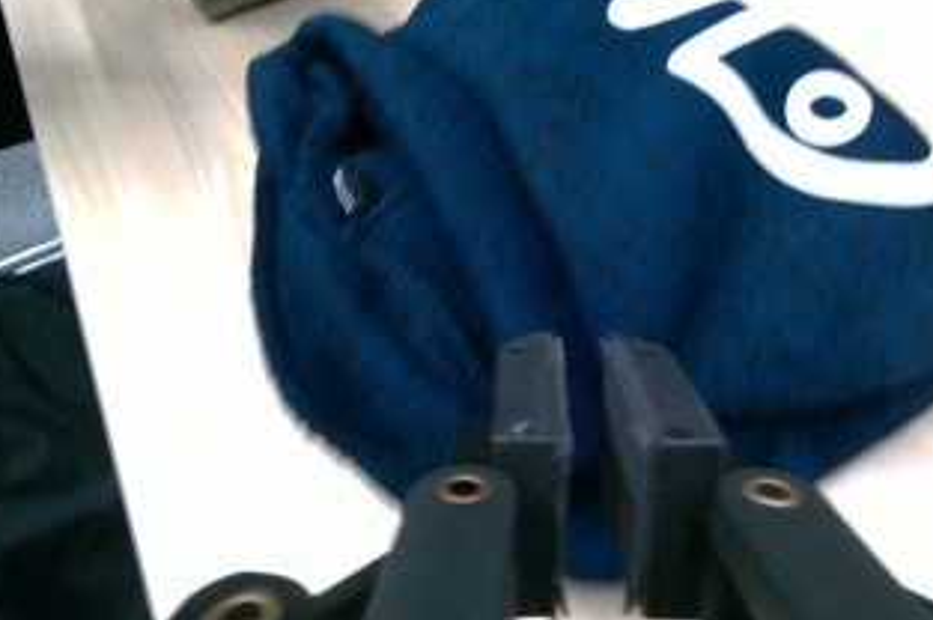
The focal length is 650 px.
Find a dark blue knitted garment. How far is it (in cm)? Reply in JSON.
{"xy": [588, 162], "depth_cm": 14.3}
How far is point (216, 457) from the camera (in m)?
0.186
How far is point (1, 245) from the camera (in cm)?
104.6
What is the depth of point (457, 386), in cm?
14.0
